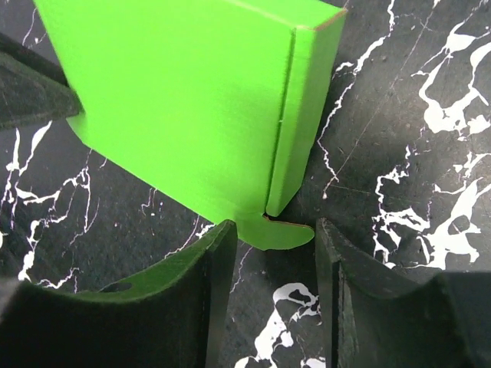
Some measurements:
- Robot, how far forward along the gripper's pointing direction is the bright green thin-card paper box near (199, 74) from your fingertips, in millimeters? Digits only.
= 22
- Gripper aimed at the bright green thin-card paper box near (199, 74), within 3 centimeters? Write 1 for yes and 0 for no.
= 0
